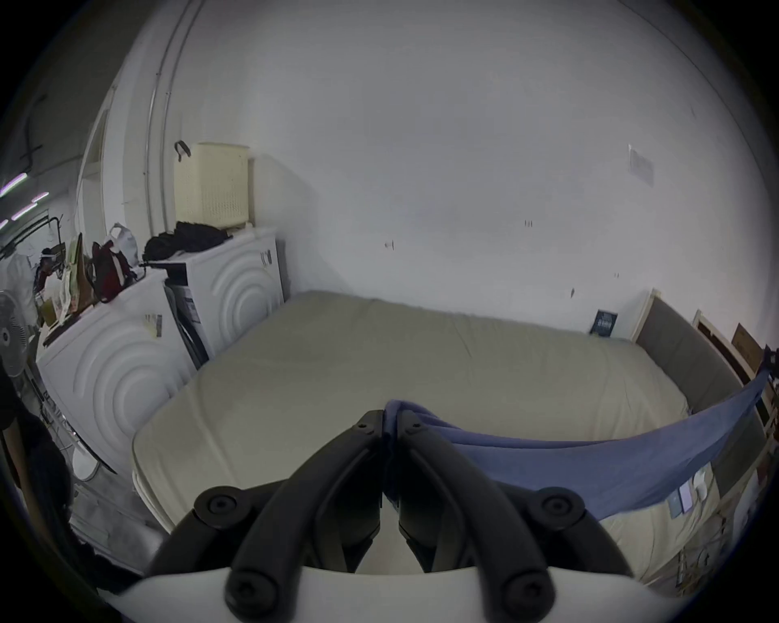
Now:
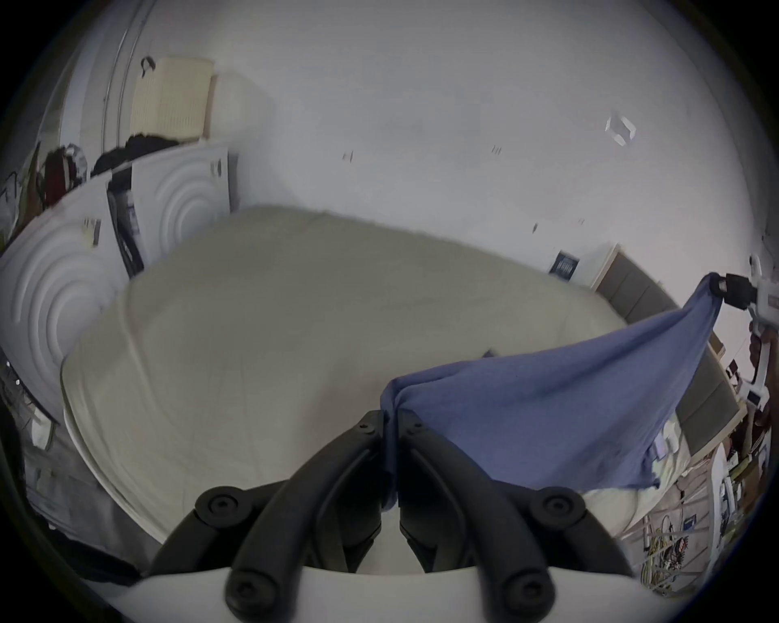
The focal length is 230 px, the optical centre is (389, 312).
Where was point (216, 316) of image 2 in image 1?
[286, 418]
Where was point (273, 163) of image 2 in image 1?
[320, 250]
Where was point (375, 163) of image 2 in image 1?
[417, 250]
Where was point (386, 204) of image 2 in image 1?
[431, 288]
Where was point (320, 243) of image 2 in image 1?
[373, 335]
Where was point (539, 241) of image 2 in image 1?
[579, 305]
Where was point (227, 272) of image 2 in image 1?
[290, 370]
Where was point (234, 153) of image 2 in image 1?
[281, 238]
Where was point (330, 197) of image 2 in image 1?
[378, 284]
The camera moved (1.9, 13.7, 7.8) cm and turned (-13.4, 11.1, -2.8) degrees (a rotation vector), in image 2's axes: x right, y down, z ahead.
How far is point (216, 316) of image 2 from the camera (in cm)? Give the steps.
In image 1: (286, 418)
Lens distortion: too large to triangulate
Estimated depth ≈ 45.6 cm
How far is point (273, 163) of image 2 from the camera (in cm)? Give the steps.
In image 1: (320, 250)
Lens distortion: too large to triangulate
Estimated depth ≈ 92.1 cm
